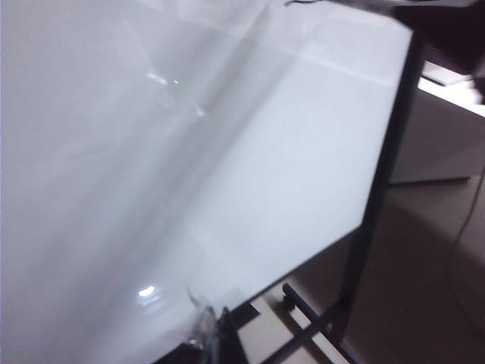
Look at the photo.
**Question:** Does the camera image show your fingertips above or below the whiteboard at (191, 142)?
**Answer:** Below

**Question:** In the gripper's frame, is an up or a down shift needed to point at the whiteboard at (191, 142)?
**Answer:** Down

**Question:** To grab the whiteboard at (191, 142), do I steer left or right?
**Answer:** Left

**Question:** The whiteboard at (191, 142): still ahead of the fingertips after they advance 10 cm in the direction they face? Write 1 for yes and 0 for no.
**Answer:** 1

